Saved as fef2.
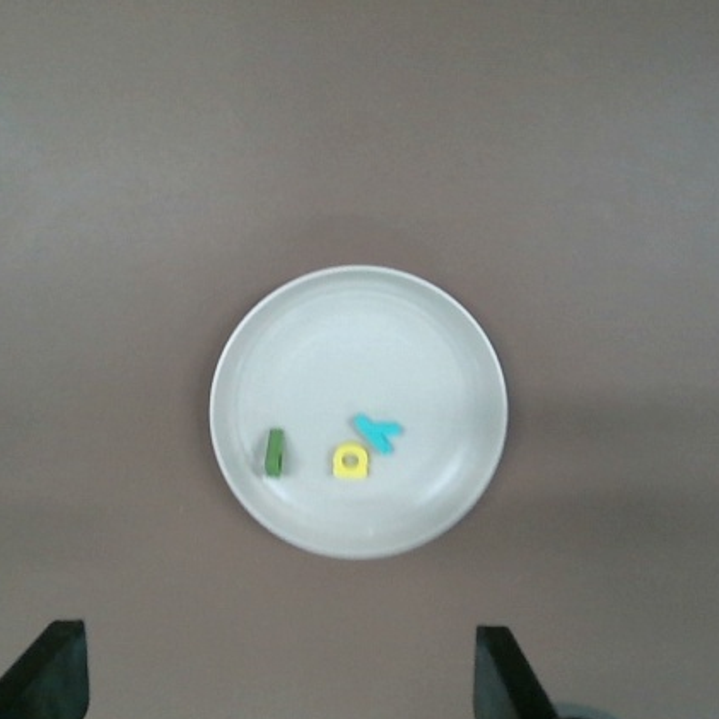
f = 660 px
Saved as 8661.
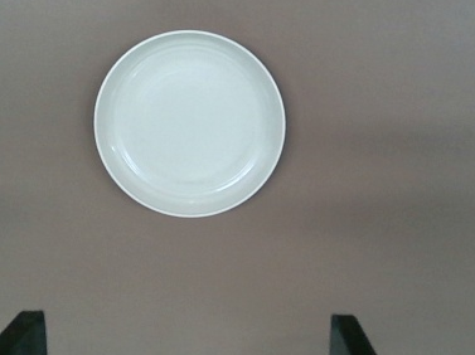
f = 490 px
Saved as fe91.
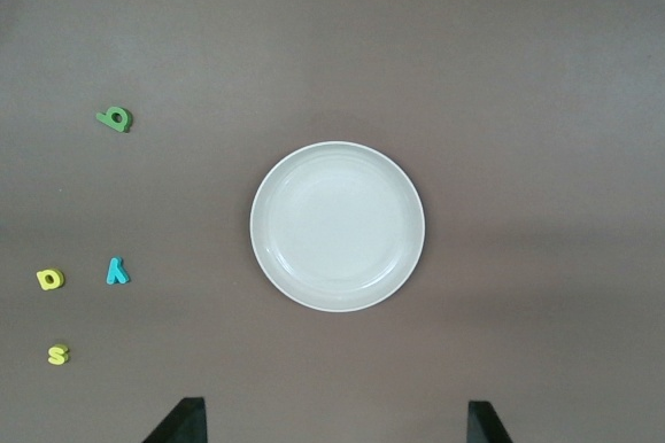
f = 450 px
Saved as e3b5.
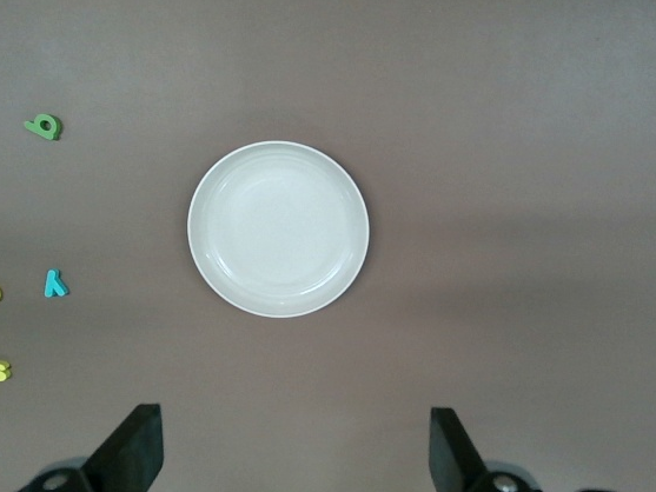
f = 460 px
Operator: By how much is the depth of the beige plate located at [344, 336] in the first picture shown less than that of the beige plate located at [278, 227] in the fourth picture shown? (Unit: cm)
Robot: 7.0 centimetres
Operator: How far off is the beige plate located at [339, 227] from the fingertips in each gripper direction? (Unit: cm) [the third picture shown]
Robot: left 2.2 centimetres; up 4.2 centimetres; forward 36.8 centimetres
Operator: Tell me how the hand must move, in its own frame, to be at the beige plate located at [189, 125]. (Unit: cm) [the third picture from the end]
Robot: left 2.4 centimetres; up 4.2 centimetres; forward 36.9 centimetres
